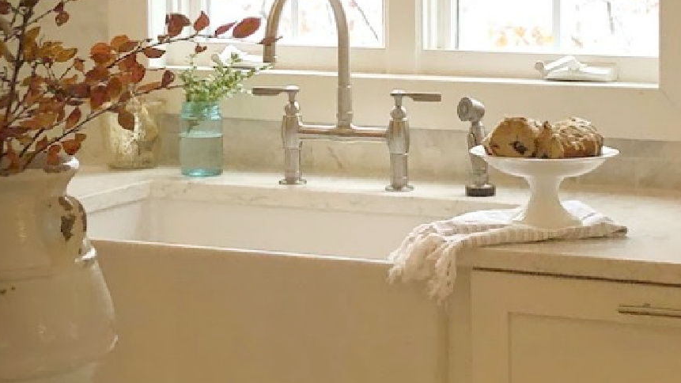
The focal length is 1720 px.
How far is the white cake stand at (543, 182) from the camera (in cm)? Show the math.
Endpoints: (485, 160), (618, 151)
Real size ≈ 21.3 cm
Size in the image = sqrt((618 - 485)^2 + (160 - 151)^2) = 133 px
Distance = focal length * real size / size in the image = 1720 * 21.3 / 133 = 275.5 cm
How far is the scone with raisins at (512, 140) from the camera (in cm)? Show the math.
Endpoints: (485, 139), (539, 139)
Real size ≈ 8.5 cm
Size in the image = 539 - 485 = 54 px
Distance = focal length * real size / size in the image = 1720 * 8.5 / 54 = 270.7 cm
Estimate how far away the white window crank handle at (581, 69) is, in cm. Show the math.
Endpoints: (535, 68), (617, 70)
Real size ≈ 15.8 cm
Size in the image = sqrt((617 - 535)^2 + (70 - 68)^2) = 82 px
Distance = focal length * real size / size in the image = 1720 * 15.8 / 82 = 331.4 cm
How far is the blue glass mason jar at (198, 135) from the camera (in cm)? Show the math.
Endpoints: (201, 102), (200, 178)
Real size ≈ 15.4 cm
Size in the image = sqrt((201 - 200)^2 + (178 - 102)^2) = 76 px
Distance = focal length * real size / size in the image = 1720 * 15.4 / 76 = 348.5 cm
